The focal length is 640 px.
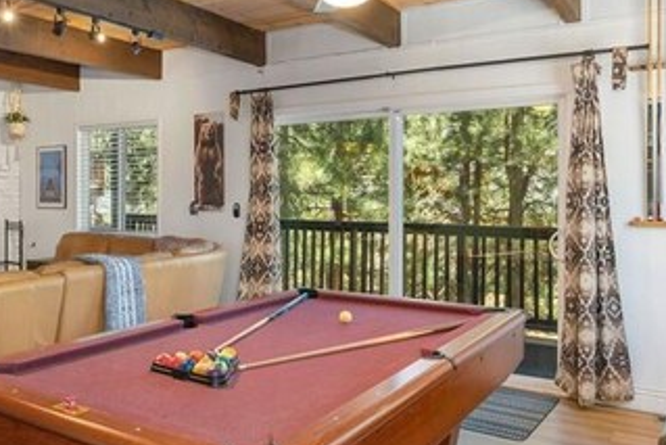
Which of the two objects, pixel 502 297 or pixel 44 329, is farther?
pixel 502 297

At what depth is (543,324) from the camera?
5.47m

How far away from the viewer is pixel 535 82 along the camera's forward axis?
4.65 m

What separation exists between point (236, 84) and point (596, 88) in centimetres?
298

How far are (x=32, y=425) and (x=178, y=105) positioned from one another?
5025mm

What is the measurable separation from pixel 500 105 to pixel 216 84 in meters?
2.63

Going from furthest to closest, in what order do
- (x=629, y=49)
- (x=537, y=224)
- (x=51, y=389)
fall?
(x=537, y=224) > (x=629, y=49) > (x=51, y=389)

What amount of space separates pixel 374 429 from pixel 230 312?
61.0 inches

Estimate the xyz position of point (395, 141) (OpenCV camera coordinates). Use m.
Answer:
(0.47, -0.65, 5.16)

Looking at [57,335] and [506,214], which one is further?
[506,214]

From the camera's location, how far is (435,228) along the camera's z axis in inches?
213

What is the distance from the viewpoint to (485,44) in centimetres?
476

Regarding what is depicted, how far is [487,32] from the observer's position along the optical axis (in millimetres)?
4754

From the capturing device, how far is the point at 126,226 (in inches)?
263

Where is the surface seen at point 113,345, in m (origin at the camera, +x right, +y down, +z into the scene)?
(-0.84, 0.47, 2.37)

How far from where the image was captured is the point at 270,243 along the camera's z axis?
5.43 metres

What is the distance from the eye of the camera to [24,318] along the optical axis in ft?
10.5

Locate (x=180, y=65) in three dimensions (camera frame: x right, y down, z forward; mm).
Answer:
(-1536, -1569, 6192)

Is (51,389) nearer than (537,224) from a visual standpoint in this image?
Yes

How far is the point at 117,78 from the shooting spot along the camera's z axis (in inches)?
259

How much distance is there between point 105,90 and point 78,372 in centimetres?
528

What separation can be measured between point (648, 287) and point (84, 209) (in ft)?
17.8

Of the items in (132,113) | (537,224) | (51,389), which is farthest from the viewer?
(132,113)
